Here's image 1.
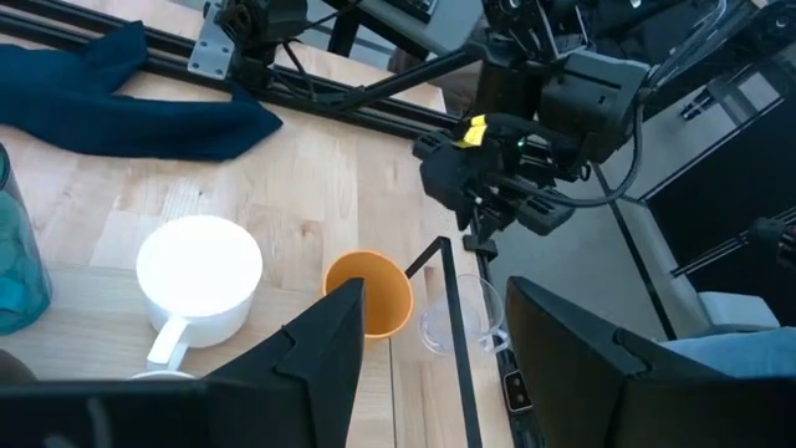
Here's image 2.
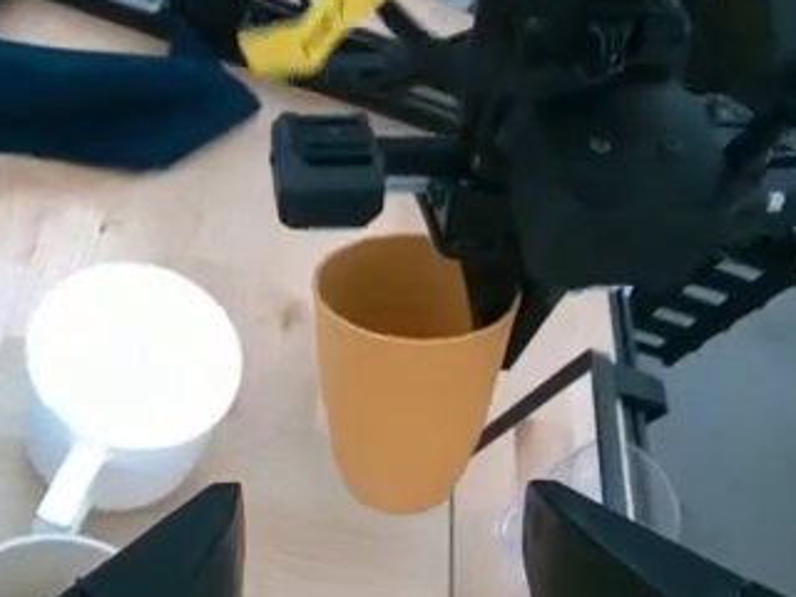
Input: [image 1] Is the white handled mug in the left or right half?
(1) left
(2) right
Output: 1
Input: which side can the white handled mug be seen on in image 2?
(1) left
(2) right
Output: 1
